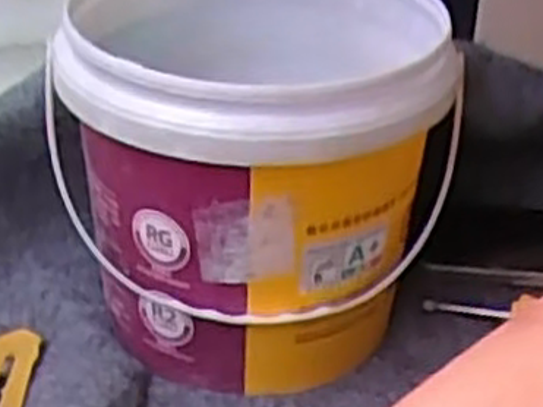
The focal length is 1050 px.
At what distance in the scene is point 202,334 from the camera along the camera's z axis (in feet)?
1.78

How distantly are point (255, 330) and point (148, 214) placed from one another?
84 mm

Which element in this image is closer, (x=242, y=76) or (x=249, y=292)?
(x=249, y=292)

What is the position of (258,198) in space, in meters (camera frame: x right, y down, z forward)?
(-0.006, -0.002, 0.486)

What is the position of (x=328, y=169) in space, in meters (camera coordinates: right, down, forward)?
(0.026, -0.016, 0.481)

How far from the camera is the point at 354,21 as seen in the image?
2.051 feet

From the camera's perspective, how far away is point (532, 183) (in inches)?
28.62

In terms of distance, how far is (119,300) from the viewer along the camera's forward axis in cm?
57.4

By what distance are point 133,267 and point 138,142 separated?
0.09 m

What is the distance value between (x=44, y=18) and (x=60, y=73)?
79.4 centimetres

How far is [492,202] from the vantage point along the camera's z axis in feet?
2.33

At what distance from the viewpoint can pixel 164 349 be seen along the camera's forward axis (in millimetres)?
557

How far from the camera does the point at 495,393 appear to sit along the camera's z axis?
0.27 m

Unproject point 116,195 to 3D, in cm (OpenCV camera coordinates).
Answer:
(-7.7, -0.4, 52.5)

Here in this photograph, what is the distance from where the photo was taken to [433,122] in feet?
1.68

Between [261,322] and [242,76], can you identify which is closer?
[261,322]

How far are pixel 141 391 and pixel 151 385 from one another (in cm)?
1.1

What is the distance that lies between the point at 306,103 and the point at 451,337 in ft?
0.69

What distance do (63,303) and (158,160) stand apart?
0.515 ft

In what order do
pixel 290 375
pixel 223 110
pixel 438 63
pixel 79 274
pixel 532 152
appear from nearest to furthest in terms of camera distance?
pixel 223 110
pixel 438 63
pixel 290 375
pixel 79 274
pixel 532 152

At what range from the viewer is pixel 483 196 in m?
0.71

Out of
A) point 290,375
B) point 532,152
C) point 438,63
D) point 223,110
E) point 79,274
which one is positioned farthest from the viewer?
point 532,152

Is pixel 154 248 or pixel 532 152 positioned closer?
pixel 154 248
